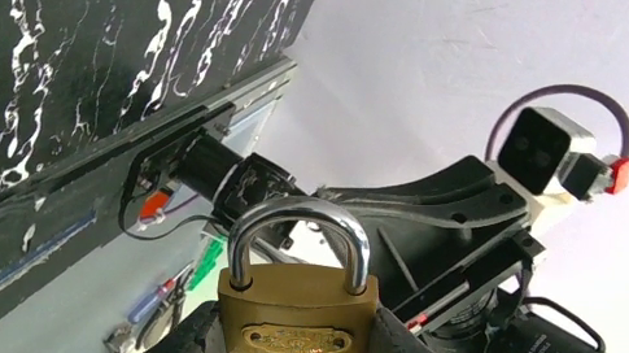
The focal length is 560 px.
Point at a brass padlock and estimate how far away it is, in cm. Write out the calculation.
Position in the image: (296, 309)
Edges: (218, 284), (376, 284)
Apparent size = 376 − 218 = 158 px
True size ≈ 3.7 cm
Depth = focal length × true size ÷ apparent size = 560 × 3.7 ÷ 158 = 13.1 cm
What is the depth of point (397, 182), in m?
0.857
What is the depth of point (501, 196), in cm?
30.7
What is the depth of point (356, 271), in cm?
12.5
